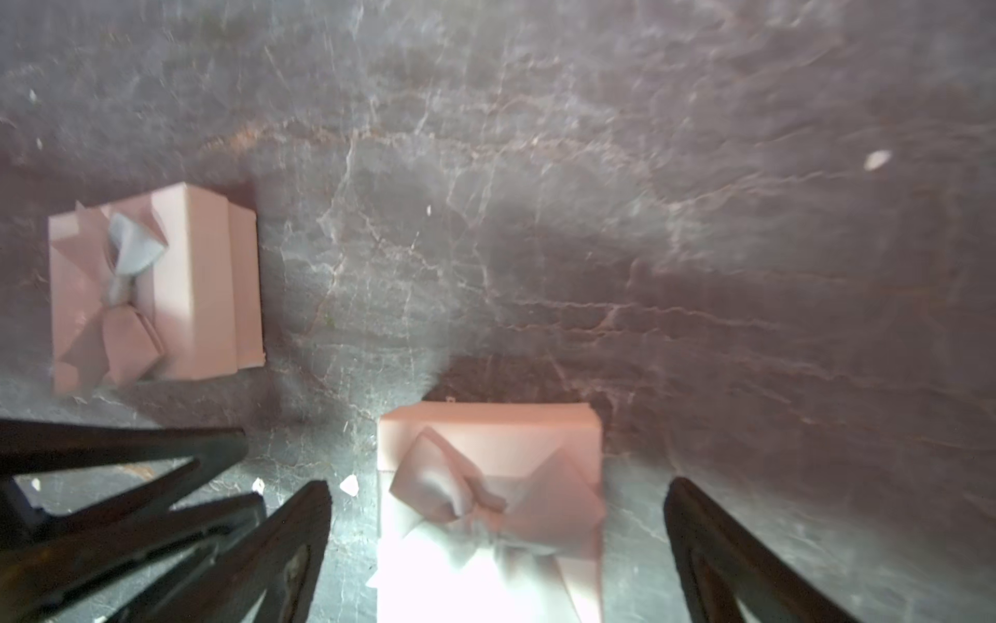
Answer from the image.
Question: If the gripper moves 0.03 m in the direction it points, is it still short of the pink bow-tied carton at pixel (503, 465), or not? Return a boolean.
Answer: False

